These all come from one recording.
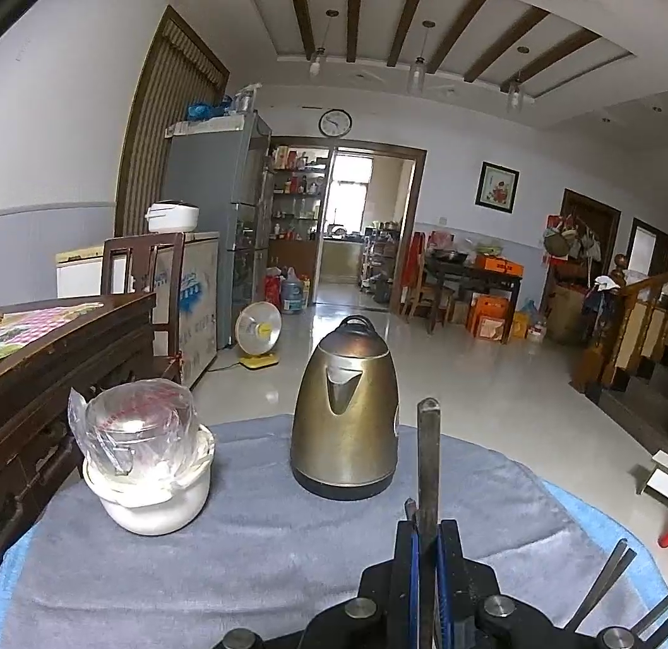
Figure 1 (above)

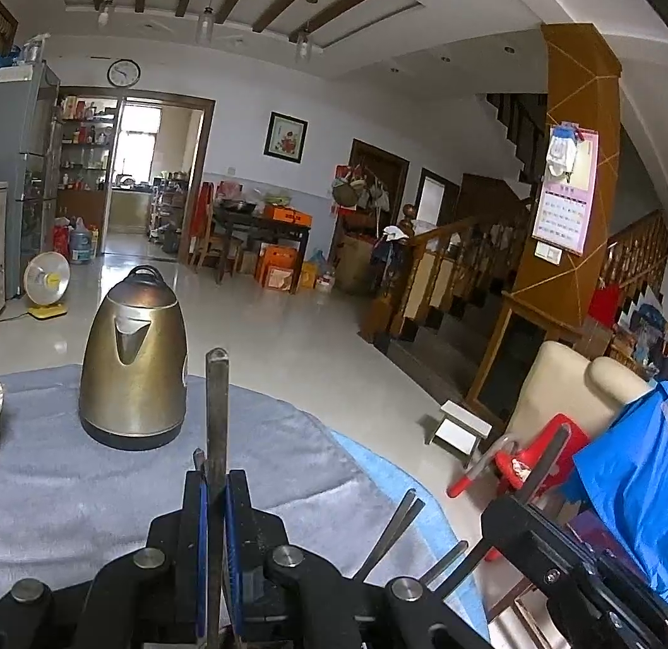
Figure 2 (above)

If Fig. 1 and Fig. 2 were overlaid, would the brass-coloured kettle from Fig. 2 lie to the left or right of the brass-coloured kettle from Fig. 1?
left
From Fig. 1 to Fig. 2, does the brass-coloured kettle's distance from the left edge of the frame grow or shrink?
shrink
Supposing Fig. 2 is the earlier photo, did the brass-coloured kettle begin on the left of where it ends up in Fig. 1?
yes
